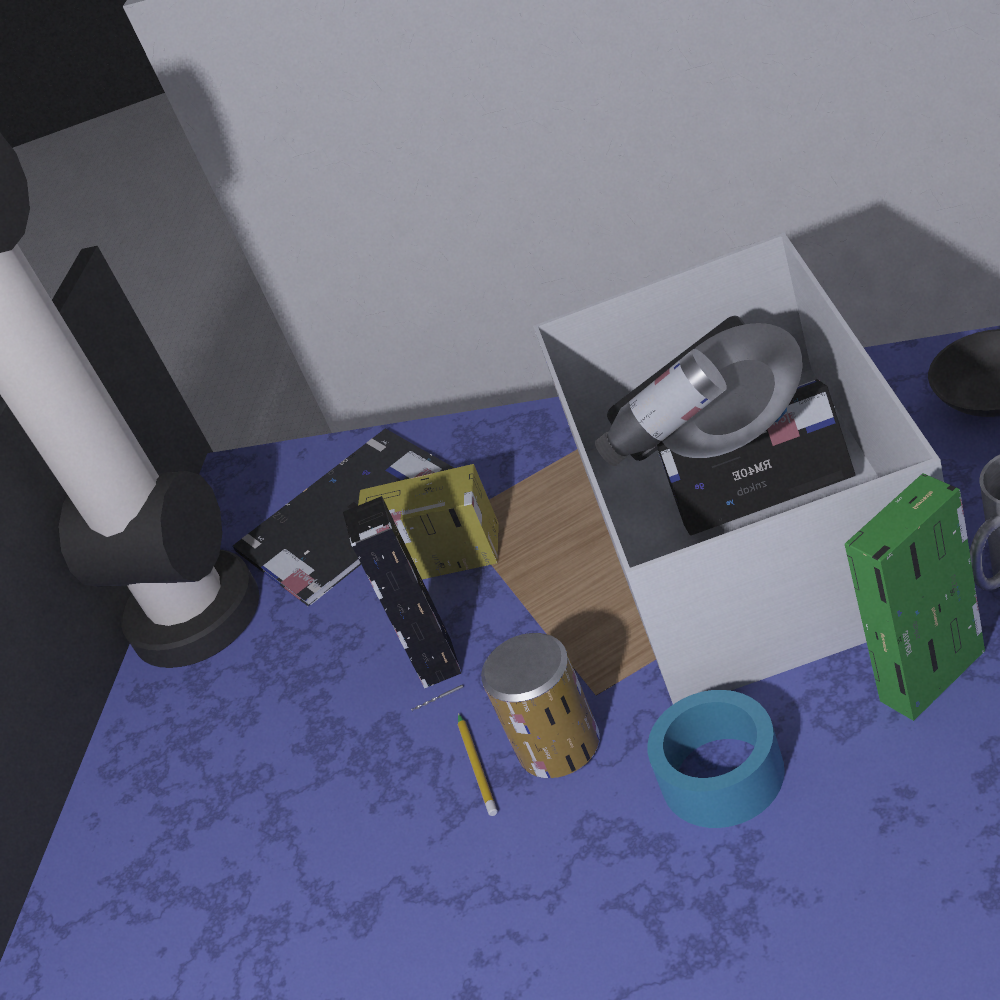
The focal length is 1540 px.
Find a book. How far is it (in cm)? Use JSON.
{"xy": [316, 521], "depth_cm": 165.6}
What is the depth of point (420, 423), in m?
1.746
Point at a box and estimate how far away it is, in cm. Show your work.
Location: (442, 520)
Endpoints: (419, 476), (442, 574)
Size in the image = √((442 − 419)² + (574 − 476)²) = 101 px
Physical size ≈ 10.1 cm
Distance = focal length × physical size / size in the image = 1540 × 10.1 / 101 = 154.0 cm
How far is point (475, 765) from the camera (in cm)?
133.5
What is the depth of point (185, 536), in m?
1.496
